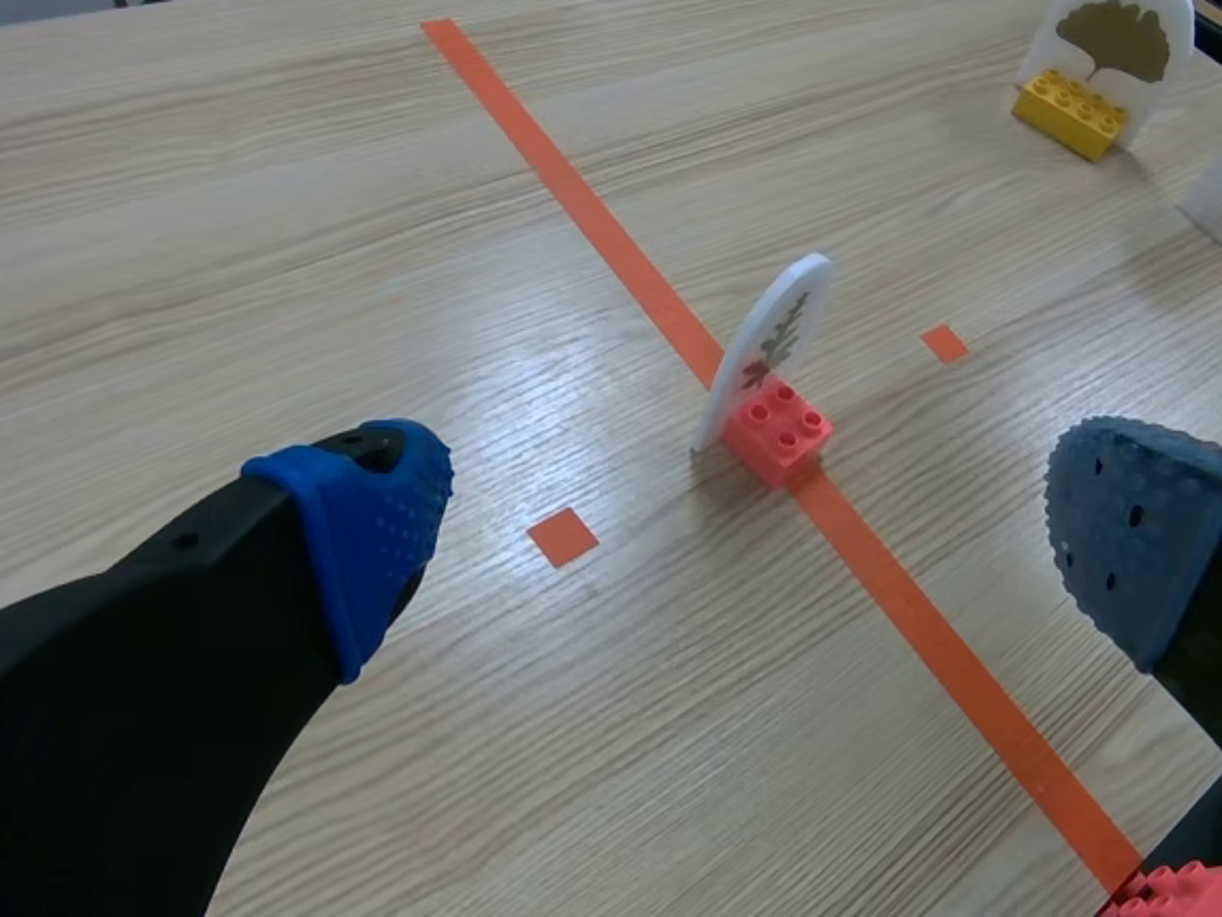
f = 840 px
[request] For someone standing across from the camera and looking straight back at it, is the yellow brick at (1069,109) to the right or left of the white arched fern-leaf card at (770,344)?
[reply] Left.
[request] If the yellow brick at (1069,109) and the red brick at (777,429) traded places, would the yellow brick at (1069,109) end up to the left or right of the red brick at (777,429)?
[reply] Left.
[request] If the ginkgo-leaf card at (1110,28) and the red brick at (777,429) were accidentally swapped, on which side of the ginkgo-leaf card at (1110,28) would the red brick at (777,429) then be, right or left?
[reply] Right.
[request] In which direction, leftward or rightward from the camera, would a sideways sweep of the ginkgo-leaf card at (1110,28) bring it into contact with the white arched fern-leaf card at (770,344)?
[reply] Leftward.
[request] If a horizontal line swept up the image from its bottom edge, which would it touch first, the ginkgo-leaf card at (1110,28) or the white arched fern-leaf card at (770,344)?
[reply] The white arched fern-leaf card.
